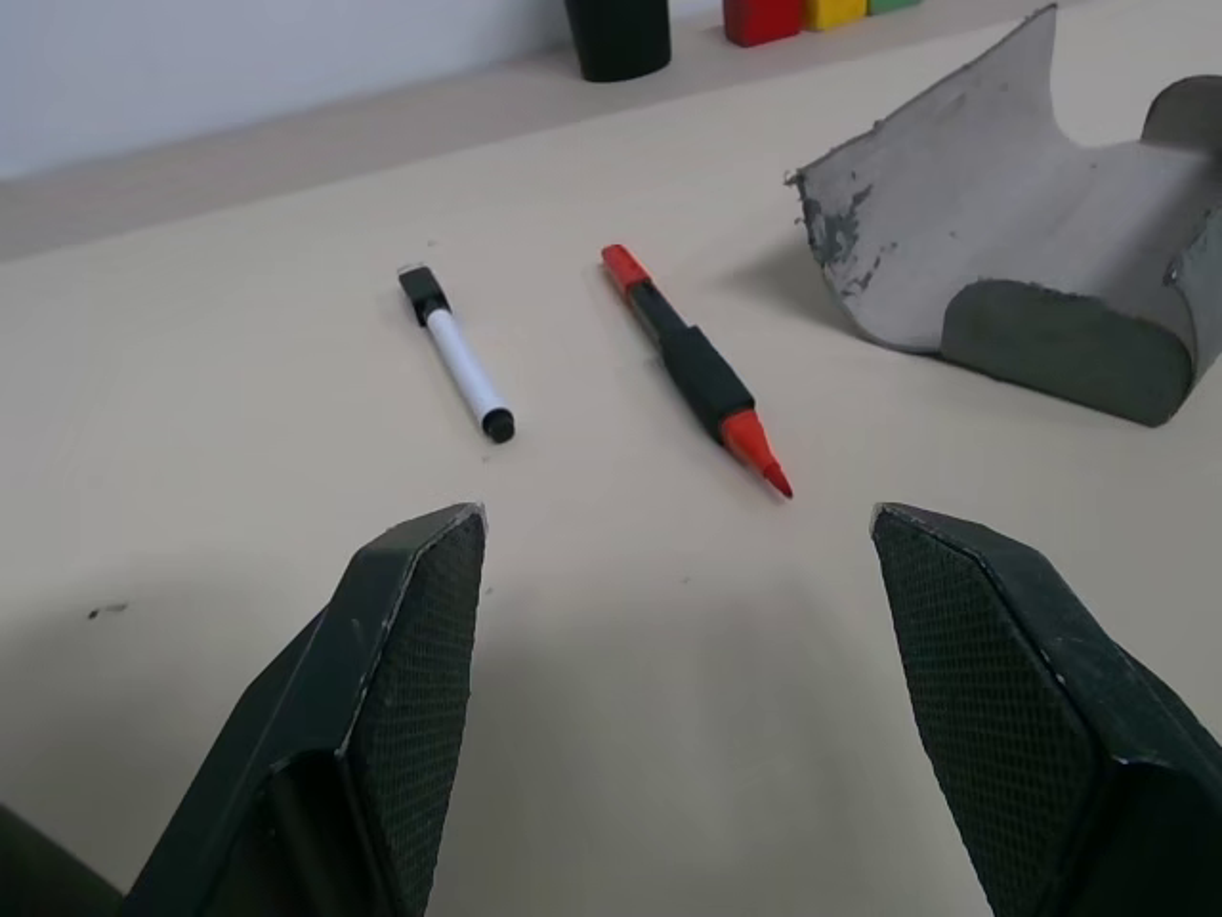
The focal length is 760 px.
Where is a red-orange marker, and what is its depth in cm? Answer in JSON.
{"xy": [715, 392], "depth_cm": 20.1}
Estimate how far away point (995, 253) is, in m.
0.240
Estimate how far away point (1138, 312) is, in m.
0.171
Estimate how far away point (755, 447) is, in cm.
18.4
